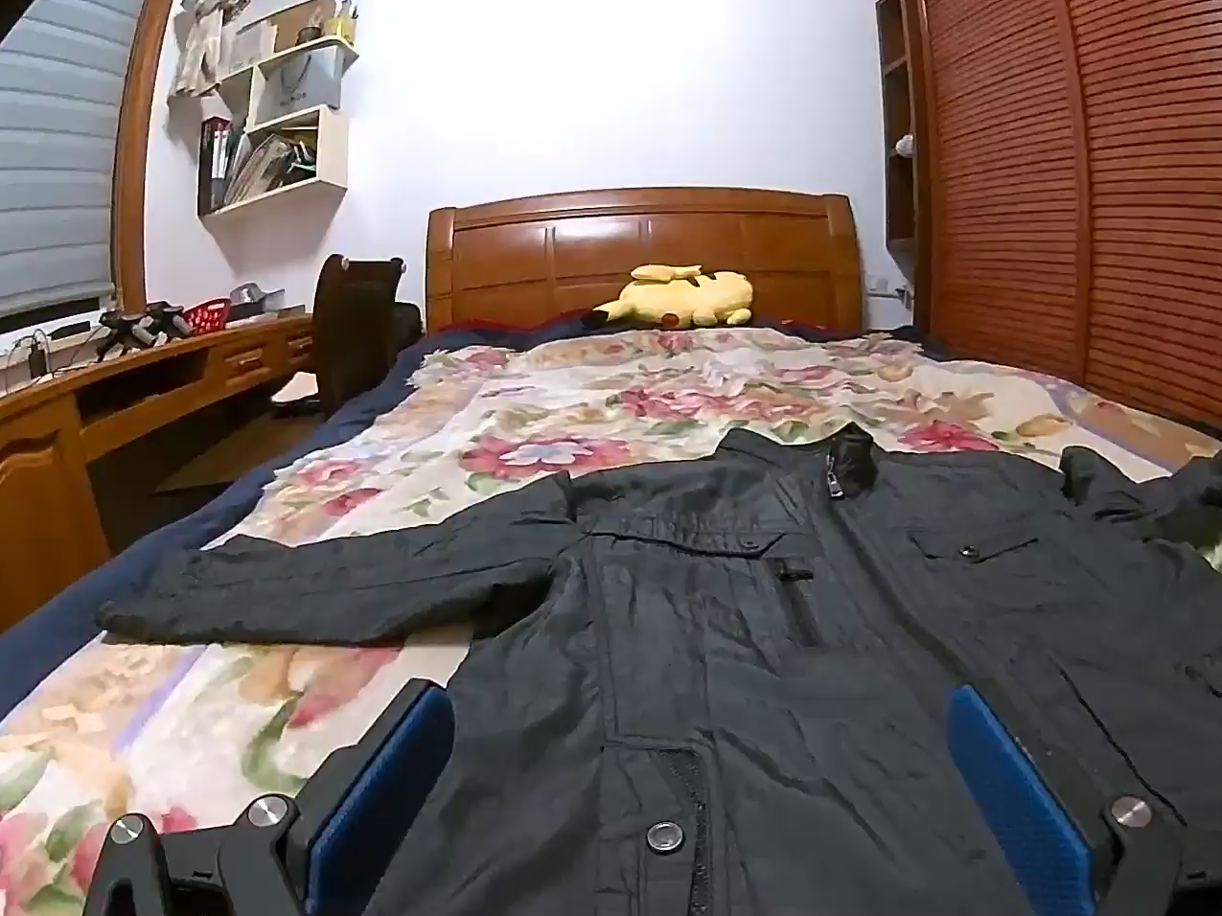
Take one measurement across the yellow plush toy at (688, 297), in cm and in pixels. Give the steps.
Physical size ≈ 38.1 cm
Edges: (617, 297), (753, 297)
Size in the image = 753 - 617 = 136 px
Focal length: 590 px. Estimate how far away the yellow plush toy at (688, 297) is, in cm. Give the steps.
Depth = focal length · physical size / size in the image = 590 · 38.1 / 136 = 165.3 cm
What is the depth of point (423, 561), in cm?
36.6
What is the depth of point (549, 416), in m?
0.867
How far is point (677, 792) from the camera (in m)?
0.210
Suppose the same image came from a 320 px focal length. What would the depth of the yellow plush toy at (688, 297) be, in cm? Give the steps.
Depth = focal length · physical size / size in the image = 320 · 38.1 / 136 = 89.6 cm
